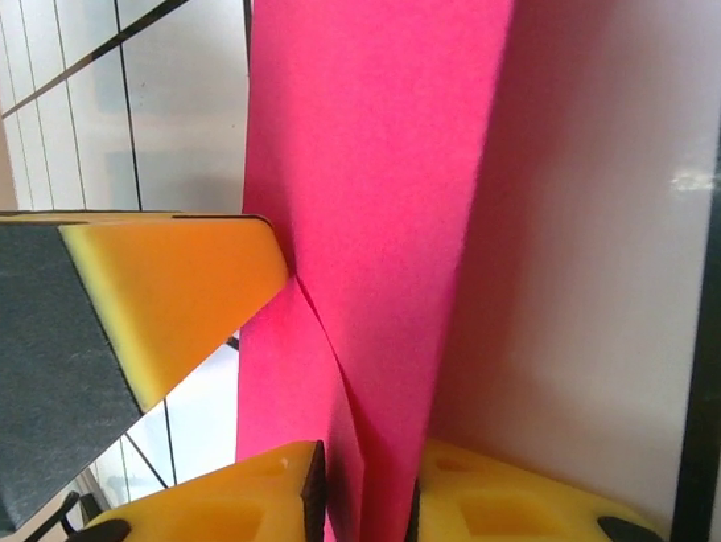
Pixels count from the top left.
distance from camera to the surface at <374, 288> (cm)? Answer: 8.3 centimeters
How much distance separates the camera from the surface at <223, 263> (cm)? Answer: 10.1 centimeters
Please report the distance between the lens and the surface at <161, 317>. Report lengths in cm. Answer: 9.1 centimeters
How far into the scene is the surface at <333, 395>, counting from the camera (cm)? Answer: 9.7 centimeters
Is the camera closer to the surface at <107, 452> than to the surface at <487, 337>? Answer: nope
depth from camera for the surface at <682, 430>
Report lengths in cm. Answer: 6.2 centimeters
